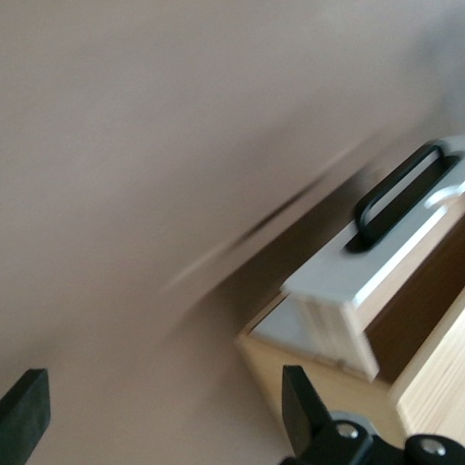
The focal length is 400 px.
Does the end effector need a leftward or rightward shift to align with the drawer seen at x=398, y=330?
Right

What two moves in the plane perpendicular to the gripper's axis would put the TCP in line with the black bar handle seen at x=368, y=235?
Right 17.4 cm, up 3.5 cm

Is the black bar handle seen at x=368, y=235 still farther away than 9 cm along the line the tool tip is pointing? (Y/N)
Y

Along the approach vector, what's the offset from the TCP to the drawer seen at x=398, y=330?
About 23.0 cm

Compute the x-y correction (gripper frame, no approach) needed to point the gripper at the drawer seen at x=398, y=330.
Right 21.9 cm, down 6.5 cm

